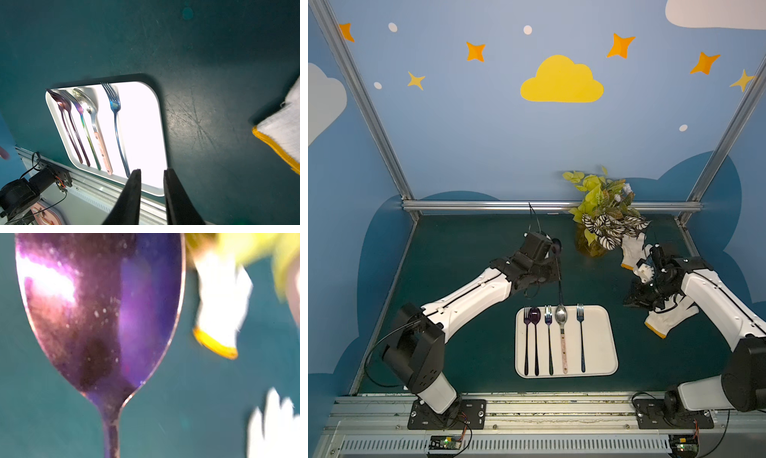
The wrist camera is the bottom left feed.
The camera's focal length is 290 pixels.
**Question:** From this vantage point, how far off is the spot at pixel (204, 444)?
**Answer:** ~35.9 centimeters.

**Question:** Which of the spot at pixel (26, 393) and the spot at pixel (125, 441) is at the front, depth-wise?
**Answer:** The spot at pixel (26, 393).

**Question:** Compute the depth of the spot at pixel (196, 437) in camera coordinates.
**Answer:** ~35.4 centimeters.

**Question:** How much further from the camera does the spot at pixel (284, 452) appear to be than the spot at pixel (79, 386)?
**Answer:** ~37.5 centimeters.

**Question:** Where along the depth axis is the spot at pixel (221, 443), counting from the camera?
**Answer:** ~38.0 centimeters.

